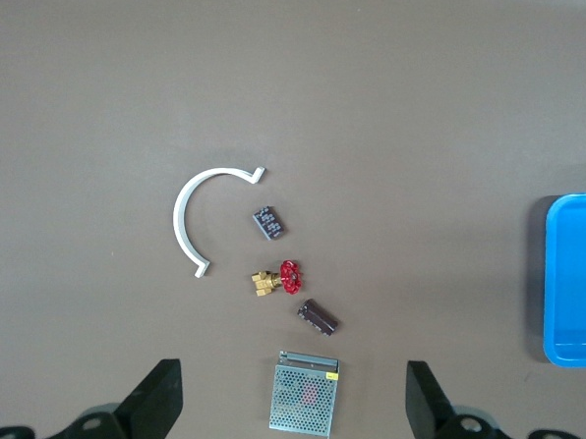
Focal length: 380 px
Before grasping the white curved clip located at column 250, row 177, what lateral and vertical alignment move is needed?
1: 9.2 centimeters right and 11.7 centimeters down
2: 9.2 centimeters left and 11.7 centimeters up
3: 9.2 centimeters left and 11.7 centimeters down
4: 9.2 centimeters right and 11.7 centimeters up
2
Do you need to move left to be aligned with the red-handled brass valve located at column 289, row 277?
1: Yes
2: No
1
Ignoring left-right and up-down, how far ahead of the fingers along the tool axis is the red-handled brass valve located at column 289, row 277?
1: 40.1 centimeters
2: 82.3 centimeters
1
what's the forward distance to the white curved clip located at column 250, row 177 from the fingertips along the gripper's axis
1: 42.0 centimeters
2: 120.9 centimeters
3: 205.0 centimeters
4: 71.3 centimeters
1
